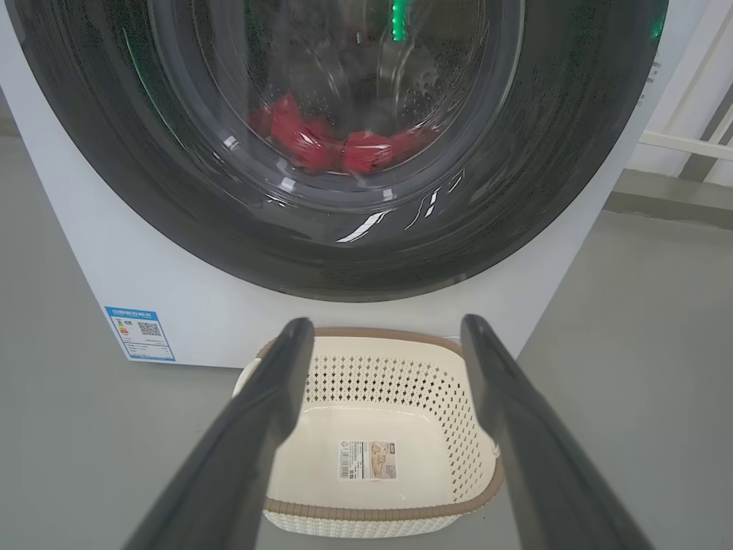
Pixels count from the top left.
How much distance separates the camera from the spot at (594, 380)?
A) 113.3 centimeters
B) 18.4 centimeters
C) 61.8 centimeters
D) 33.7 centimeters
C)
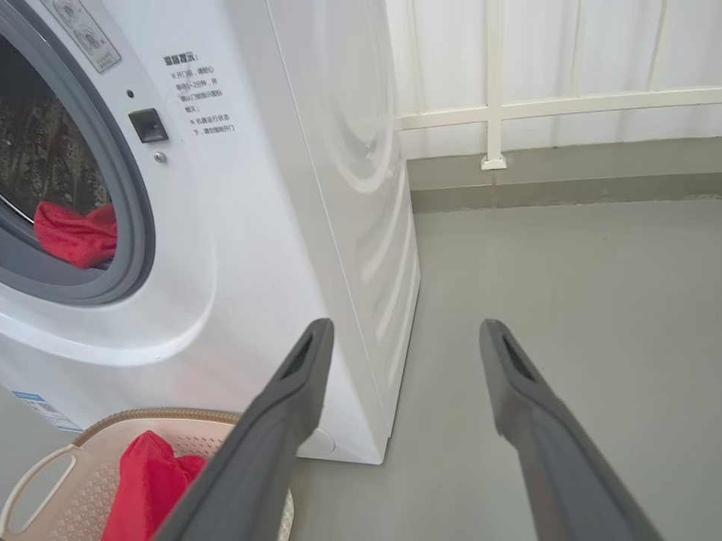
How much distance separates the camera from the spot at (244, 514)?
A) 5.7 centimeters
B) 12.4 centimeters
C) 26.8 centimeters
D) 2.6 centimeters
A)
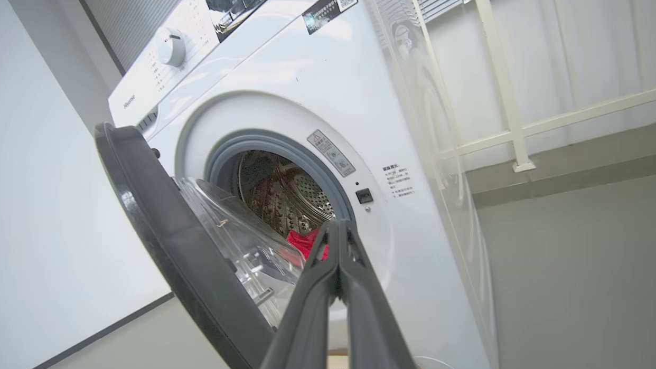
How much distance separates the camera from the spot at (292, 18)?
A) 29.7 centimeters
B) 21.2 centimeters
A)
